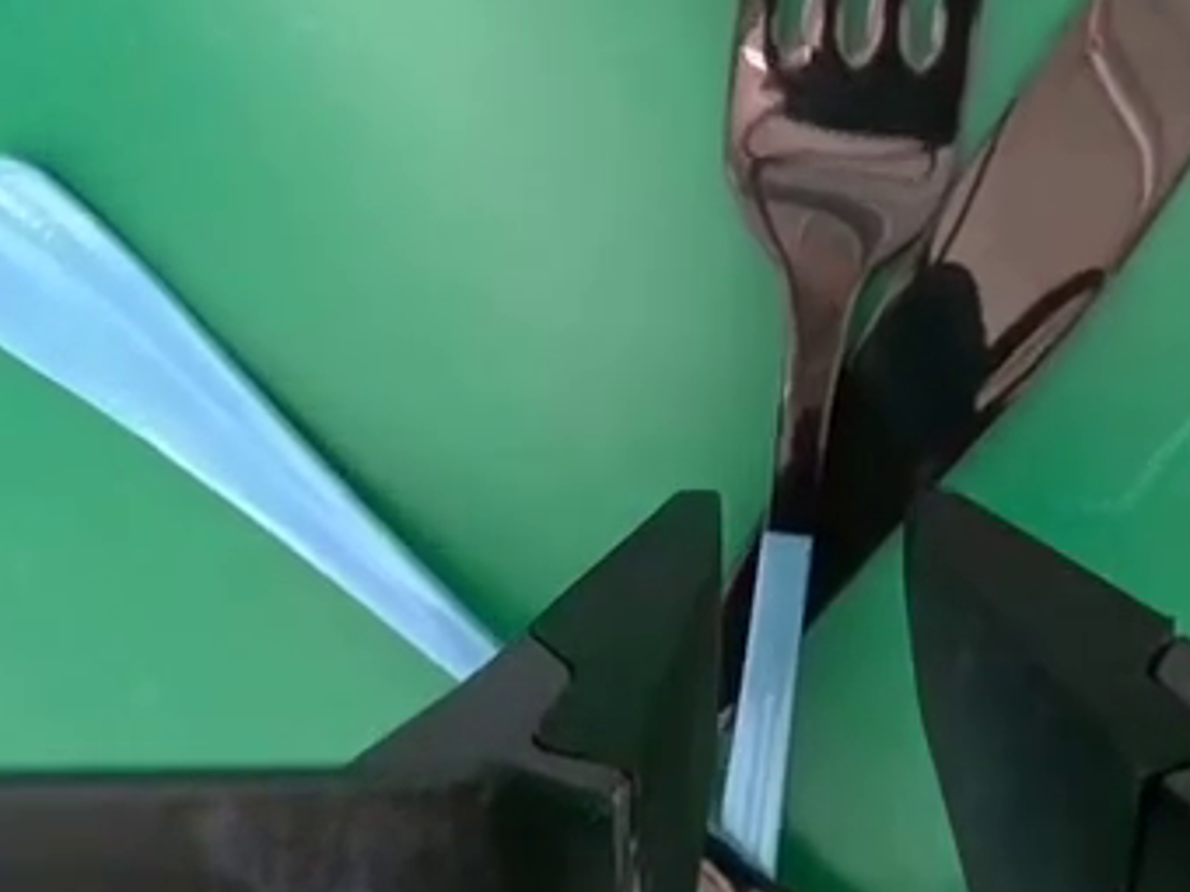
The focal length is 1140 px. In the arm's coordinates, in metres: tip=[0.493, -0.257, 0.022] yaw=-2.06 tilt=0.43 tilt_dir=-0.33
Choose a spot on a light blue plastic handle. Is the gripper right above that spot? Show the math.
Light blue plastic handle: at (768, 683)
Going straight down, the gripper lands at: (831, 541)
Offset right in the picture ≈ -0.007 m
Offset up in the picture ≈ -0.015 m
Picture right, in the arm's axes = (cos(yaw), sin(yaw)) = (cos(-2.06), sin(-2.06)) = (-0.470, -0.883)
Picture up, in the arm's axes = (-sin(yaw), cos(yaw)) = (0.883, -0.470)
Move = offset right × picture right + offset up × picture up = -0.007 × (-0.470, -0.883) + (-0.015) × (0.883, -0.470) = (-0.010, 0.013) m
Target = tip + move = (0.493, -0.257) + (-0.010, 0.013) = (0.483, -0.244) m
Length of the move = √((-0.010)² + 0.013²) = 0.016 m
Lined up (within 0.02 m)? 0.016 < 0.02, so yes
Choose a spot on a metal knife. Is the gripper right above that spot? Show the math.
Metal knife: at (1104, 99)
Going straight down, the gripper lands at: (831, 541)
Offset right in the picture ≈ 0.028 m
Offset up in the picture ≈ 0.045 m
Picture right, in the arm's axes = (cos(yaw), sin(yaw)) = (cos(-2.06), sin(-2.06)) = (-0.470, -0.883)
Picture up, in the arm's axes = (-sin(yaw), cos(yaw)) = (0.883, -0.470)
Move = offset right × picture right + offset up × picture up = 0.028 × (-0.470, -0.883) + 0.045 × (0.883, -0.470) = (0.027, -0.046) m
Target = tip + move = (0.493, -0.257) + (0.027, -0.046) = (0.520, -0.303) m
Length of the move = √(0.027² + (-0.046)²) = 0.053 m
Lined up (within 0.02 m)? 0.053 ≥ 0.02, so no
